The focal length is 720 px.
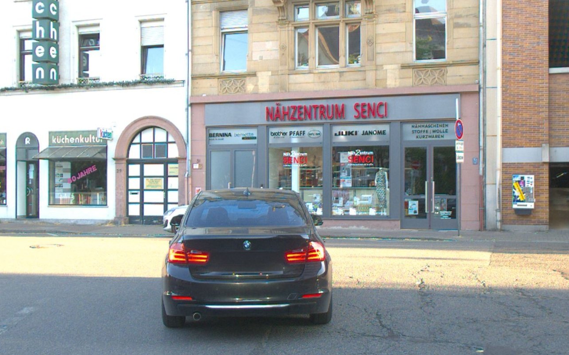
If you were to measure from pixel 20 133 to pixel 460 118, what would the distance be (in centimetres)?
1792

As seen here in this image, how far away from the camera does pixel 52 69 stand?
1104 inches

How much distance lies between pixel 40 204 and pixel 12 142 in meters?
2.74

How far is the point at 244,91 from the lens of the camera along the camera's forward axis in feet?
86.7

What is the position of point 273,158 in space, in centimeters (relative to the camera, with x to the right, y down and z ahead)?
(-40, -70, 2749)

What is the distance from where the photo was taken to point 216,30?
2683 centimetres

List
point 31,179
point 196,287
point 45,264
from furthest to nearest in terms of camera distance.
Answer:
point 31,179, point 45,264, point 196,287

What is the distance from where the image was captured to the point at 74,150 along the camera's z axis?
2834cm

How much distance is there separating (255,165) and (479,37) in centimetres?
891

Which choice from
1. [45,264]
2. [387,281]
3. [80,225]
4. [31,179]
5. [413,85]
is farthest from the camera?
[31,179]

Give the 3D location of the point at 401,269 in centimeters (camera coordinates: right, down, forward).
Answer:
(197, 148, 1209)

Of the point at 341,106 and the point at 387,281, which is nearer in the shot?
the point at 387,281

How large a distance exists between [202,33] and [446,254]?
15.4 m

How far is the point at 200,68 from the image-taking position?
26.9 metres

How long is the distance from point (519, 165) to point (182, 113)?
12297 millimetres

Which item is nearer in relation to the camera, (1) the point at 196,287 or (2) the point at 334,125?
(1) the point at 196,287

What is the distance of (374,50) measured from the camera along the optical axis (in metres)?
24.8

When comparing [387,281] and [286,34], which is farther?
[286,34]

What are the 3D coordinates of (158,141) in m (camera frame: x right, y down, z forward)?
(-4.85, -1.32, 27.78)

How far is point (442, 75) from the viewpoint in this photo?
950 inches

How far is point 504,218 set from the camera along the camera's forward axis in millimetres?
23328

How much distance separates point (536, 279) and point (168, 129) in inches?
738

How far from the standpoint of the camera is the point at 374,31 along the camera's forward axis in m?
24.8
